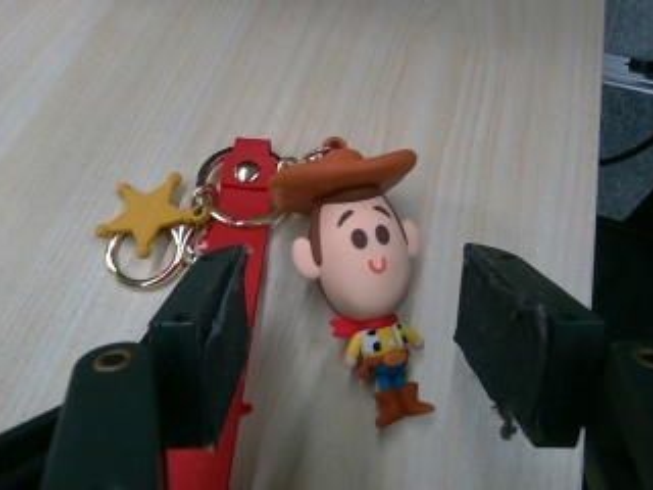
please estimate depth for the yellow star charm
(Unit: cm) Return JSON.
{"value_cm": 12.9}
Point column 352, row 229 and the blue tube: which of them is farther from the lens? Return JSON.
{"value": null}
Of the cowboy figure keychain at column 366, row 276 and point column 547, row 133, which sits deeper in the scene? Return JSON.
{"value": "point column 547, row 133"}
